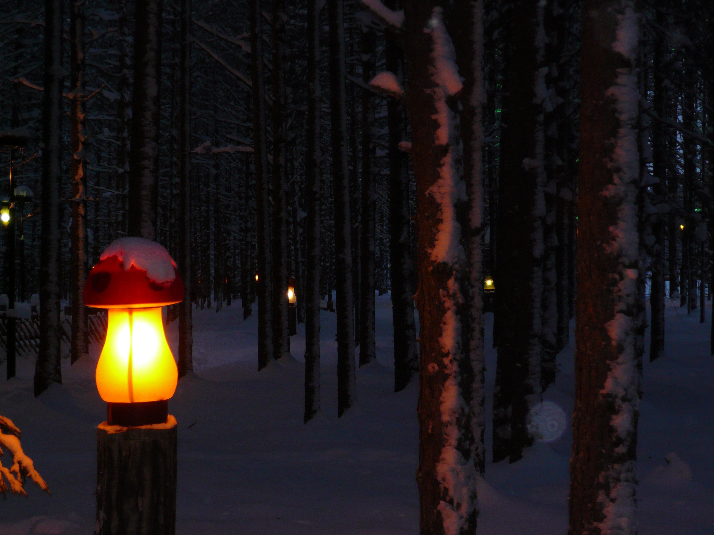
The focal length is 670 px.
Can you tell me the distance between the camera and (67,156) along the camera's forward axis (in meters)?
44.8

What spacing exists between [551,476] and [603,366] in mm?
3880

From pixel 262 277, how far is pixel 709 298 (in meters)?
31.9

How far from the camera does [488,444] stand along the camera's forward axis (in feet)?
29.7

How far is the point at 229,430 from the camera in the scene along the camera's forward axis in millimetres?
10613

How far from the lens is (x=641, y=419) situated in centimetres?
1084

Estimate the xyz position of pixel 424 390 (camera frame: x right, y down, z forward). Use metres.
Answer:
(0.42, 0.77, 4.21)

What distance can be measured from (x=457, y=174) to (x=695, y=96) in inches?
734

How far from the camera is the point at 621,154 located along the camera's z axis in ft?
12.9

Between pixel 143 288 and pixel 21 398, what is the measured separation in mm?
9842

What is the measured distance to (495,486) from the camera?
7.01 m

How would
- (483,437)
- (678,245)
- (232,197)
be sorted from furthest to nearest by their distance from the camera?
(678,245) > (232,197) > (483,437)

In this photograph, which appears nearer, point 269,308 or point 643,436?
point 643,436

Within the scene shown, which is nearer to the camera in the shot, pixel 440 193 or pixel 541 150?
pixel 440 193

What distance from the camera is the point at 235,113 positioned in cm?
2605

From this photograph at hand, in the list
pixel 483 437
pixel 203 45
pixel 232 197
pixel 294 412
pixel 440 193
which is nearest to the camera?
pixel 440 193

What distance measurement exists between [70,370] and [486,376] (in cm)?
919

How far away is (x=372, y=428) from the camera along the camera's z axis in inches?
406

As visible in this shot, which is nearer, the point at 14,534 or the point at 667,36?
the point at 14,534

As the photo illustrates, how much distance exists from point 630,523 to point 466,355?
1329 mm

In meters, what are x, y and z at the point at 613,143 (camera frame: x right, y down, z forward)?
(1.52, -0.73, 3.96)

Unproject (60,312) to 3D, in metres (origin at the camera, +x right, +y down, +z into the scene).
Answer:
(-5.24, 0.79, 11.90)

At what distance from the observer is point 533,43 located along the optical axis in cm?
781
